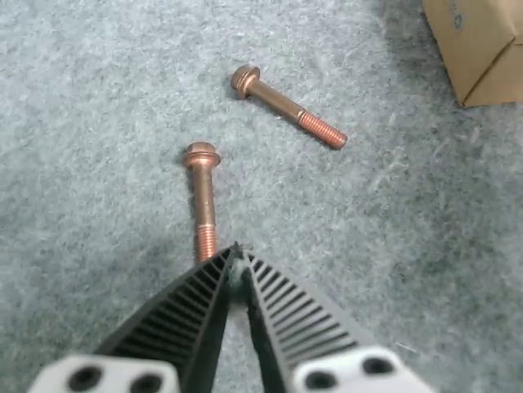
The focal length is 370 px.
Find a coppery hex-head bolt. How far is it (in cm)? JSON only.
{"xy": [246, 81], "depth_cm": 21.5}
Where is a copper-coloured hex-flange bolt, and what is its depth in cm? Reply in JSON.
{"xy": [202, 157], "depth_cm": 20.0}
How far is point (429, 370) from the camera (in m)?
0.161
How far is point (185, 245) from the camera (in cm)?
19.3
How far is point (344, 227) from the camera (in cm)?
19.0
